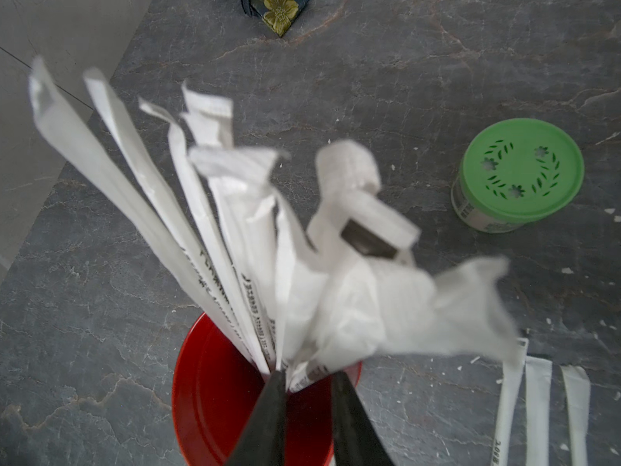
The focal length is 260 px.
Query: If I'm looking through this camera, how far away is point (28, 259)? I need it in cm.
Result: Maybe 37.7 centimetres.
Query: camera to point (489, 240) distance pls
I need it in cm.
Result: I'd say 21.5 centimetres.
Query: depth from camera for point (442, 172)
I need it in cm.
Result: It's about 23.8 centimetres away.
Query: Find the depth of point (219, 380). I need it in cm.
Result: 16.6 centimetres from the camera.
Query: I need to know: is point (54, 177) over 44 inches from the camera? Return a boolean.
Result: False
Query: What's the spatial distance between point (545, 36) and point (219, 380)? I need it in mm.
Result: approx 380 millimetres
